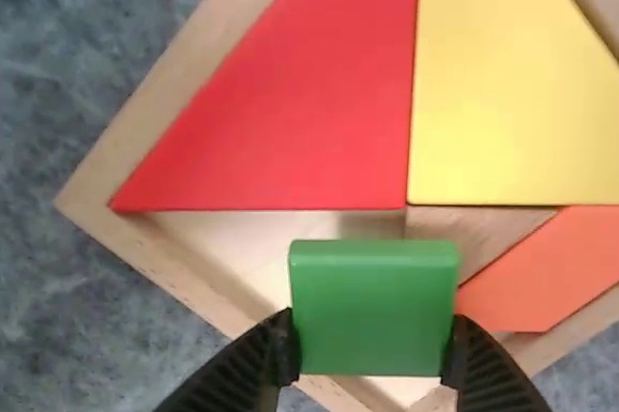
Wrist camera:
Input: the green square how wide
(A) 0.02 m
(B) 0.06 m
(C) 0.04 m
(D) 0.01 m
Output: C
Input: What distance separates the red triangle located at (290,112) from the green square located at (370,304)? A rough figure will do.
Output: 0.04 m
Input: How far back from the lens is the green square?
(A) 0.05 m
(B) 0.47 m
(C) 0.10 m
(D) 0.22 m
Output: C
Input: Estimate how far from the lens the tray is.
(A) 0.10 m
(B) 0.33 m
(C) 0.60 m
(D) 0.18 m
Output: A
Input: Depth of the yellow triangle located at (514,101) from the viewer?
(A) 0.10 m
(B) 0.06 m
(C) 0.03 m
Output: A
